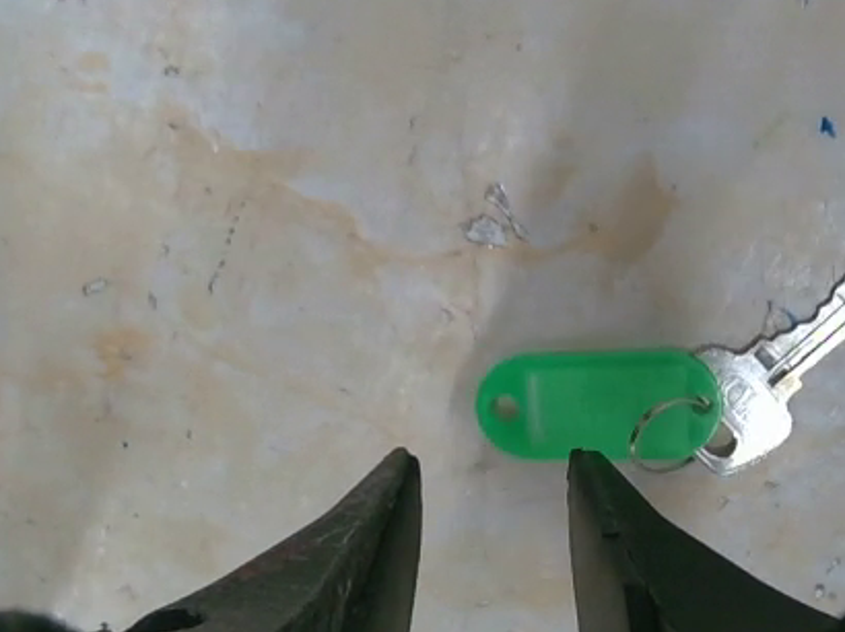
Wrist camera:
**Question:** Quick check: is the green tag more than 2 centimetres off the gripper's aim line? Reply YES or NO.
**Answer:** NO

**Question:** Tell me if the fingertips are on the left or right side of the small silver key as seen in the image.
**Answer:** left

